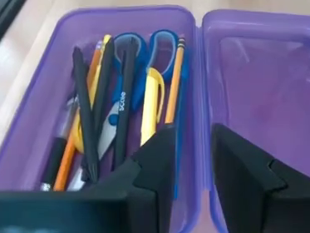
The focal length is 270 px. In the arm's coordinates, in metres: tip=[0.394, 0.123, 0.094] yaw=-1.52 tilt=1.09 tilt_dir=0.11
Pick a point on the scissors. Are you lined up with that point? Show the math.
Scissors: pixel (140, 47)
Going straight down, the gripper lands at: (201, 214)
Offset right in the image ≈ -0.049 m
Offset up in the image ≈ 0.158 m
Image right, in the arm's axes = (cos(yaw), sin(yaw)) = (cos(-1.52), sin(-1.52)) = (0.051, -0.999)
Image up, in the arm's axes = (-sin(yaw), cos(yaw)) = (0.999, 0.051)
Move = offset right * image right + offset up * image up = -0.049 * (0.051, -0.999) + 0.158 * (0.999, 0.051) = (0.155, 0.057) m
Target = tip + move = (0.394, 0.123) + (0.155, 0.057) = (0.549, 0.180) m
Distance to move = sqrt(0.155^2 + 0.057^2) = 0.165 m
Lined up (within 0.02 m)? 0.165 >= 0.02, so no
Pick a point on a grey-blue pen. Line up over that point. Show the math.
Grey-blue pen: pixel (125, 103)
Going straight down, the gripper lands at: (201, 214)
Offset right in the image ≈ -0.057 m
Offset up in the image ≈ 0.086 m
Image right, in the arm's axes = (cos(yaw), sin(yaw)) = (cos(-1.52), sin(-1.52)) = (0.051, -0.999)
Image up, in the arm's axes = (-sin(yaw), cos(yaw)) = (0.999, 0.051)
Move = offset right * image right + offset up * image up = -0.057 * (0.051, -0.999) + 0.086 * (0.999, 0.051) = (0.083, 0.061) m
Target = tip + move = (0.394, 0.123) + (0.083, 0.061) = (0.477, 0.184) m
Distance to move = sqrt(0.083^2 + 0.061^2) = 0.103 m
Lined up to begin with (within 0.02 m)? 0.103 >= 0.02, so no
